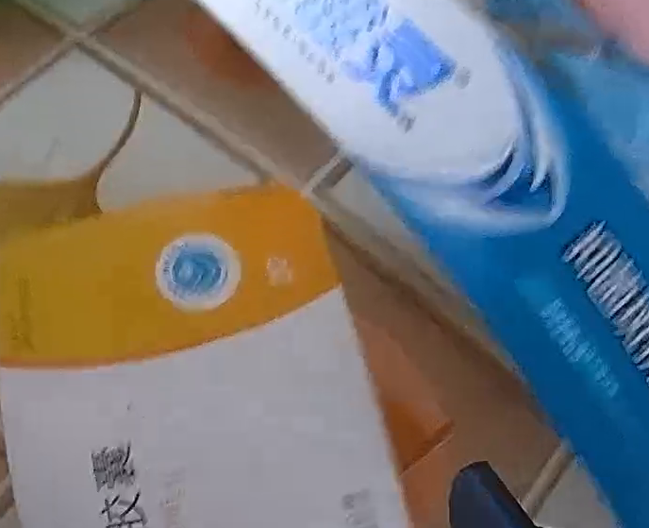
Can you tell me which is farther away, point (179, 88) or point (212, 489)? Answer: Point (179, 88).
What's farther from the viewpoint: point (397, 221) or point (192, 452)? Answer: Point (397, 221).
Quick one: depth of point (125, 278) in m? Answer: 0.109 m.
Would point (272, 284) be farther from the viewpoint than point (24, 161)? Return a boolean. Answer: False
